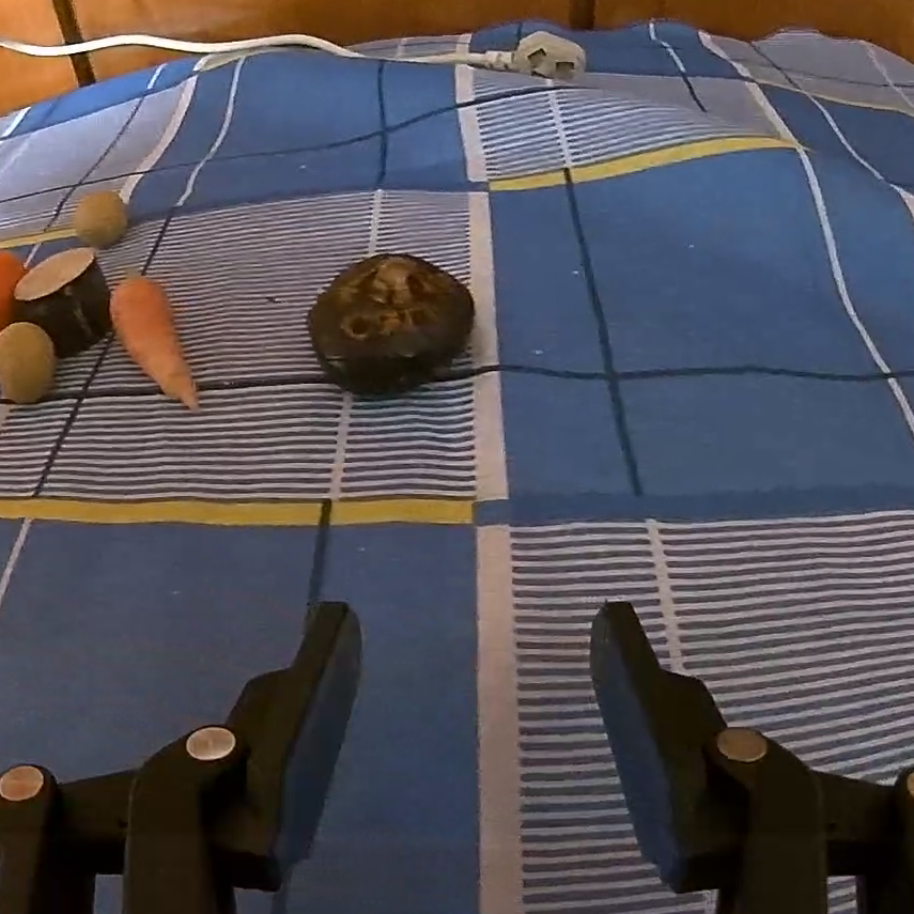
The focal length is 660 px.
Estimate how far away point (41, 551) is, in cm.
15.3
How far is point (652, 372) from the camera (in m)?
0.188
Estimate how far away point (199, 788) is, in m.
0.066
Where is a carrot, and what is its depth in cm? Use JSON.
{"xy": [152, 337], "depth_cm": 18.9}
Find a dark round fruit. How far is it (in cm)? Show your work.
Position in the image: (389, 323)
Edge pixels: (316, 356), (466, 287)
Apparent size = √((466 - 316)² + (356 - 287)²) = 165 px
True size ≈ 4.7 cm
Distance from the camera = focal length × true size / apparent size = 660 × 4.7 / 165 = 18.8 cm
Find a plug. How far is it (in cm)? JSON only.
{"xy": [538, 57], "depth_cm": 30.3}
